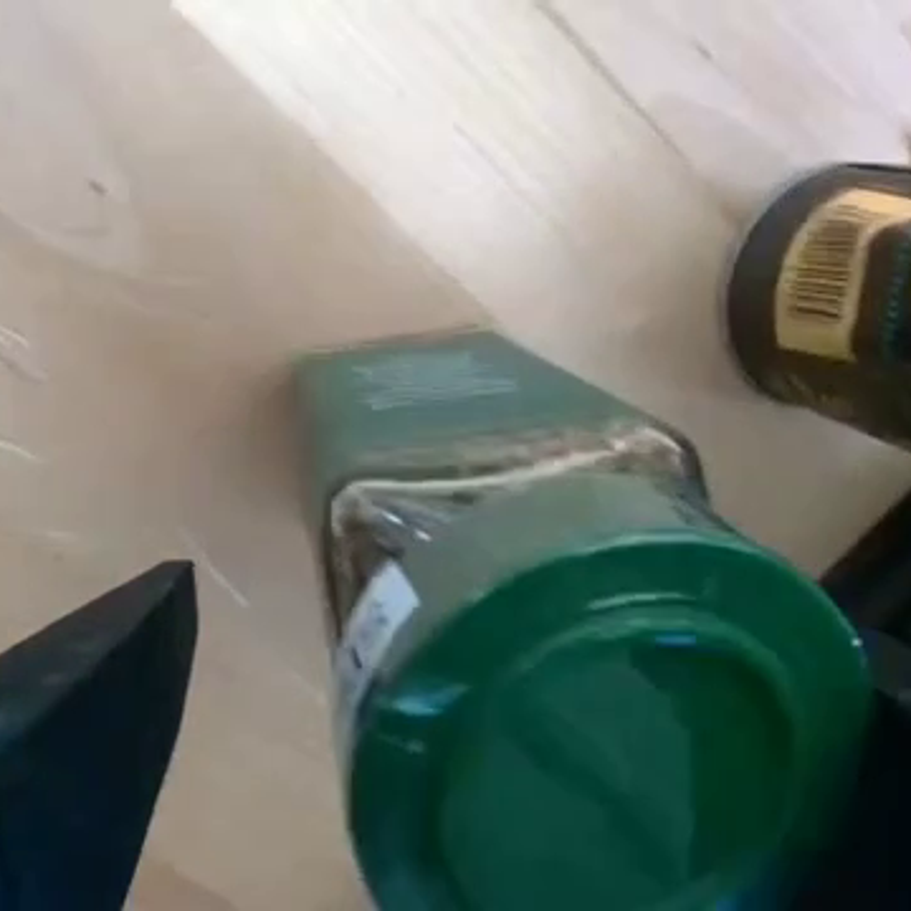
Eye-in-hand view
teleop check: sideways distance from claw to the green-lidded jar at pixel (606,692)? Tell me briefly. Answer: 0.009 m to the right, more or less.
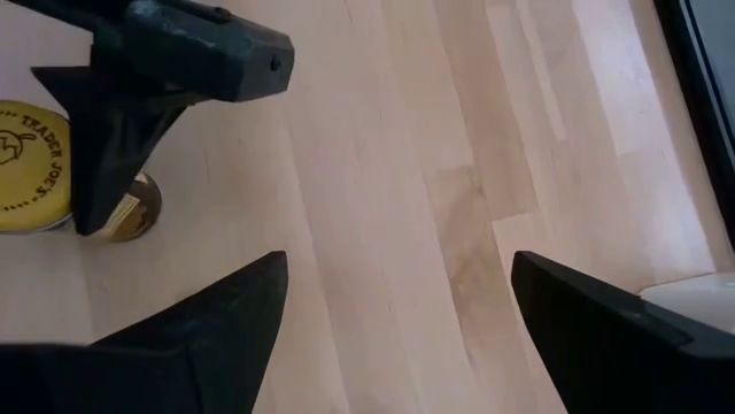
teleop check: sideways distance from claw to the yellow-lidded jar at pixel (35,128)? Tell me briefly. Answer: 0.134 m to the left, more or less.
